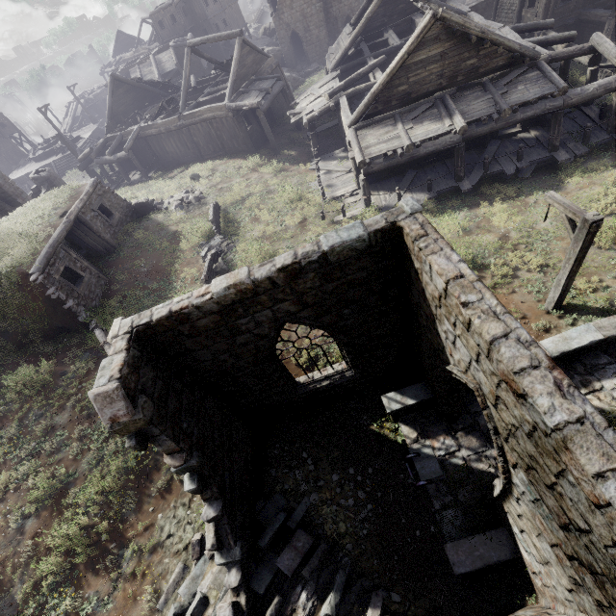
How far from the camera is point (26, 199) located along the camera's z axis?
73.6 ft

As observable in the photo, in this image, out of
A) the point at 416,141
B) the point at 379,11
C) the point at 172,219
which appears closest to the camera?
the point at 416,141

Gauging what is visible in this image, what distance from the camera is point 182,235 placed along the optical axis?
57.8 feet

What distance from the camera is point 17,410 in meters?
11.3

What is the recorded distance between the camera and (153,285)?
1495 cm

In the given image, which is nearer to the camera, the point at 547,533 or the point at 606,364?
the point at 547,533

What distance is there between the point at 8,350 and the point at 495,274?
19.9 metres

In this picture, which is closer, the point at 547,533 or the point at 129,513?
the point at 547,533

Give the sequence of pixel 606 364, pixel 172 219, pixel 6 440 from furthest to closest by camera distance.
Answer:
1. pixel 172 219
2. pixel 6 440
3. pixel 606 364

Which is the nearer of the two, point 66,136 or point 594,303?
point 594,303

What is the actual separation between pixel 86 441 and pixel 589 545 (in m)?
12.6

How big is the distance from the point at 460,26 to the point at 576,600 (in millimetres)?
17897

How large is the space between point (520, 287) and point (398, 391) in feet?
20.2

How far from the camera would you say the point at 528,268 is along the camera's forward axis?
431 inches

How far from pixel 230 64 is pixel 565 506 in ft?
112

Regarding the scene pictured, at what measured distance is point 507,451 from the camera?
427 cm

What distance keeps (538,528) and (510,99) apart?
16165 mm

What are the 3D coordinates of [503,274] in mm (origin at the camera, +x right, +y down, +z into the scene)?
(6975, -1183, 10969)

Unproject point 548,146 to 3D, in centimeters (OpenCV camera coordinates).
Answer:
(1134, -761, 1455)

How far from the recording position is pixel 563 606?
4434mm

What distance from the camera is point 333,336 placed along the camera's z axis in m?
7.20

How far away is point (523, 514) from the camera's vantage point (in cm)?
464

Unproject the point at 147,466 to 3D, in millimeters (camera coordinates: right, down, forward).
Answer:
(-4866, 4807, 9352)
